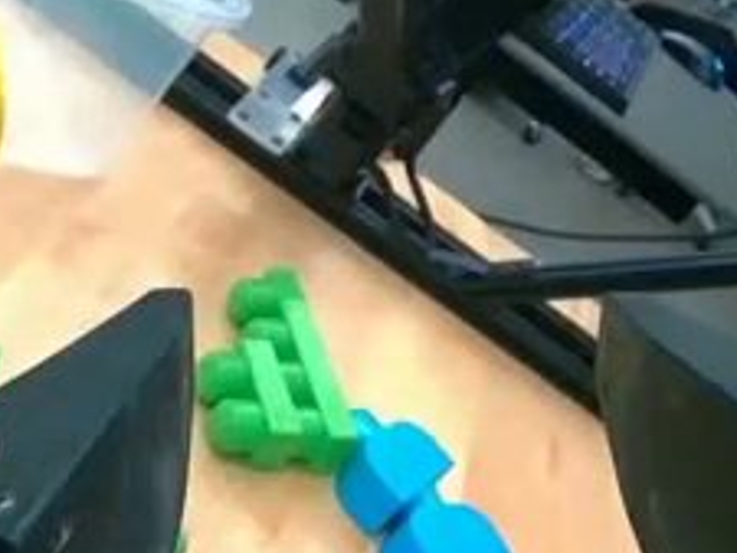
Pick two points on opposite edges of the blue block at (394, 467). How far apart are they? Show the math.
True span ≈ 6.5 cm
Edge pixels: (375, 535), (407, 422)
Apparent span = √((407 − 375)² + (535 − 422)²) = 117 px
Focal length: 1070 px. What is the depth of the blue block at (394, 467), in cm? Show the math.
Depth = focal length × true span ÷ apparent span = 1070 × 6.5 ÷ 117 = 59.4 cm
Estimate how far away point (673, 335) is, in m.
0.09
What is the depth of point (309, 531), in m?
0.55
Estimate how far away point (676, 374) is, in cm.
8.6
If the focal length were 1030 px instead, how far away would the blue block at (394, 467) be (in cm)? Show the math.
Depth = focal length × true span ÷ apparent span = 1030 × 6.5 ÷ 117 = 57.2 cm
